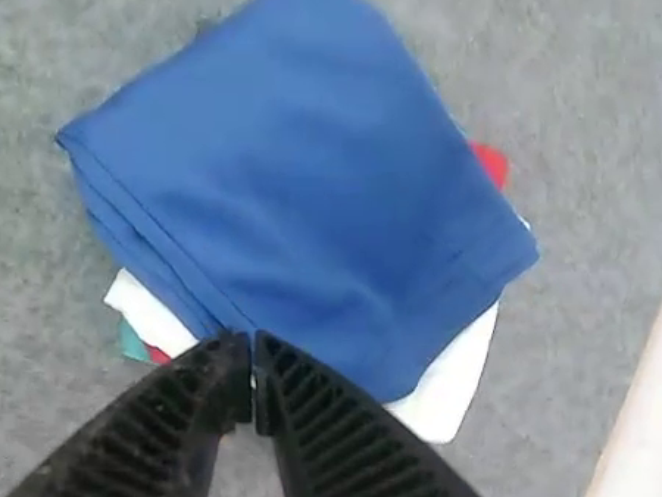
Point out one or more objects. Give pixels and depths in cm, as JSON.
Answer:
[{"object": "table", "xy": [565, 108], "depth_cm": 40.8}]

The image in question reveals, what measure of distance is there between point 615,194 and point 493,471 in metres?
0.190

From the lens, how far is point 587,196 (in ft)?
1.397

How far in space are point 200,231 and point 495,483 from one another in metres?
0.275

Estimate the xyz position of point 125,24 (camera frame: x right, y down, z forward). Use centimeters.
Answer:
(-8.5, -9.3, 27.6)

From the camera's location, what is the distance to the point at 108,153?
0.228 m

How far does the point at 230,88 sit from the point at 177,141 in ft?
0.098

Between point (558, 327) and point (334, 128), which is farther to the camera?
point (558, 327)

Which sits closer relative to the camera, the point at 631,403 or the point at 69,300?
the point at 69,300

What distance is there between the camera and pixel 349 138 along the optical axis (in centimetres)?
26.3

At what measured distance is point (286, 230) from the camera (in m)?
0.249

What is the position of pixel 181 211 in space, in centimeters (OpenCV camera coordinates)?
(-5.2, -1.3, 23.1)

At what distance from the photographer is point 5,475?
268 millimetres

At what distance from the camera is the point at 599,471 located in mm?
458

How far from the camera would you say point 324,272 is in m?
0.258

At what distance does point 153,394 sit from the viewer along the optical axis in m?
0.109

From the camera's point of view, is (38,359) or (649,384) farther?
(649,384)

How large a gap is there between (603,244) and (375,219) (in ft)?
0.749
